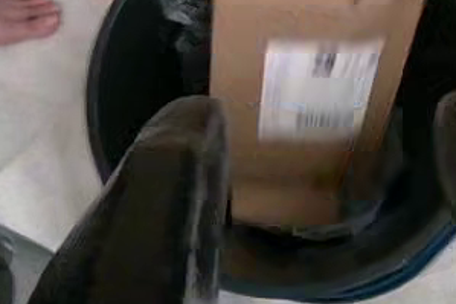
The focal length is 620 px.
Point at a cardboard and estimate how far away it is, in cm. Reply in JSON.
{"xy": [345, 0], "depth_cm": 45.0}
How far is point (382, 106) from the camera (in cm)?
50.9
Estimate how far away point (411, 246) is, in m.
0.42
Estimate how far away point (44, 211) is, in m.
0.75
